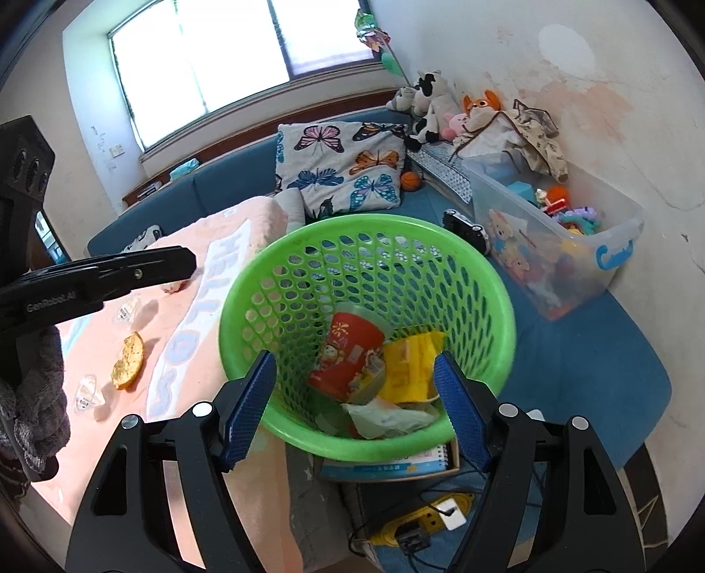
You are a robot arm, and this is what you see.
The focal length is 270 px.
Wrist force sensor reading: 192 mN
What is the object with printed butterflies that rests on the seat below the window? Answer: It is a cushion.
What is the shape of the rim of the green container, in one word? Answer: Round
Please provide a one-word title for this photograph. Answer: Tidying
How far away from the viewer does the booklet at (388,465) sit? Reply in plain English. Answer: Estimated at 33.1 cm.
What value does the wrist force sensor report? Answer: 192 mN
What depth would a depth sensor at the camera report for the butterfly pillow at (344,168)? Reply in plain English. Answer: 108.2 cm from the camera.
